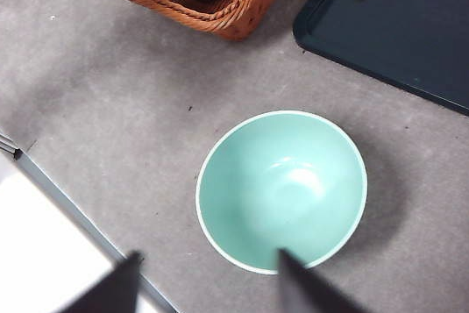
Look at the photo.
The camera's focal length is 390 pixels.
Is my end effector aligned on the teal bowl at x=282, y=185 inside 5 centimetres? Reply YES or NO.
NO.
Lateral shift needed to align the end effector with the dark tray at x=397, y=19, in cm?
Right: 16.4 centimetres.
Compute the distance along the gripper's forward axis from the finger tips to the teal bowl. Give it in cm.
19.7 centimetres.
how far forward must the claw go to be level with the dark tray
Give it in cm.
26.0 centimetres.
What's the image-vertical offset of the dark tray from the gripper's line in the wrist camera, in cm?
Up: 6.7 centimetres.
